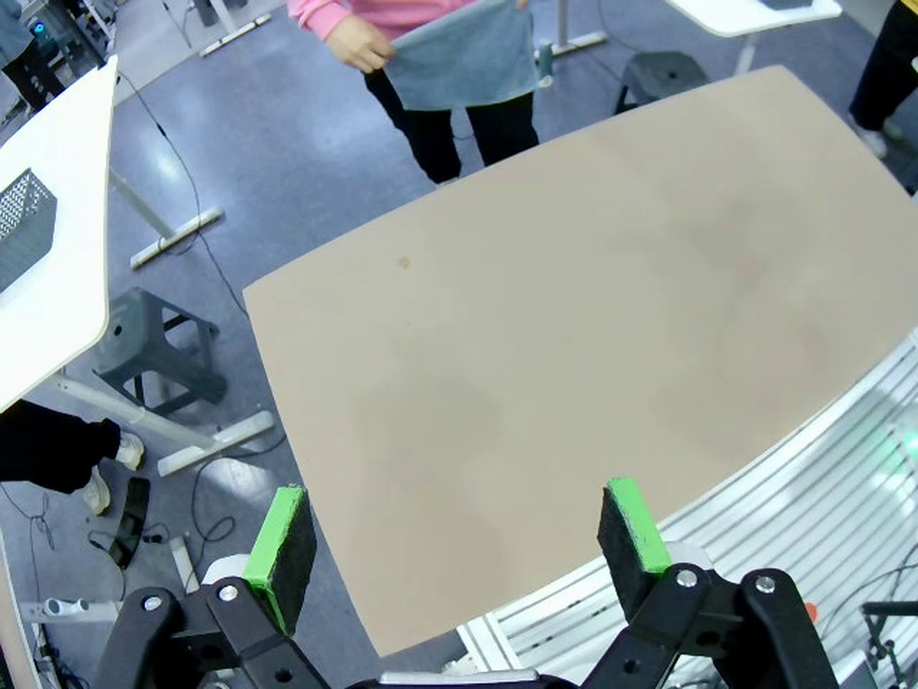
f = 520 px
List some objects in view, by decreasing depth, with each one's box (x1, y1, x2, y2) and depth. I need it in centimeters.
white table: [552, 0, 608, 56]; 210.8 cm
white shoe: [851, 118, 888, 159]; 175.5 cm
white shoe: [115, 432, 145, 471]; 166.6 cm
white shoe: [82, 467, 110, 515]; 161.0 cm
gray plastic stool: [614, 52, 710, 115]; 148.2 cm
gray plastic stool: [95, 289, 227, 415]; 141.2 cm
gray mesh basket: [0, 169, 56, 291]; 89.8 cm
white table: [0, 57, 274, 475]; 88.1 cm

